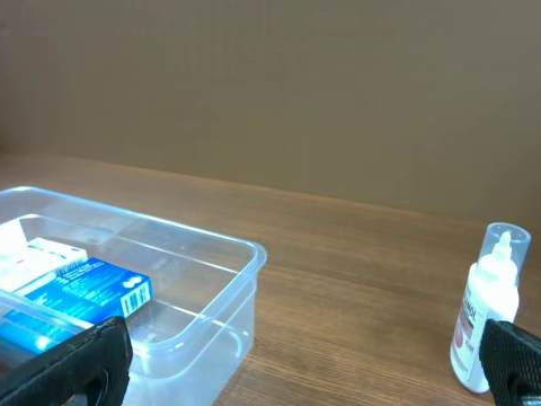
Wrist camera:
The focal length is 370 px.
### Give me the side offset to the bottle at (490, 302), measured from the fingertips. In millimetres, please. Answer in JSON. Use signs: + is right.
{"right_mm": 127}

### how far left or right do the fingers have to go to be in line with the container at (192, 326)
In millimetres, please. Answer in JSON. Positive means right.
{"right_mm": -74}

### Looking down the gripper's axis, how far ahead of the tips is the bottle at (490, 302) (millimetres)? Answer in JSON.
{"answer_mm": 140}

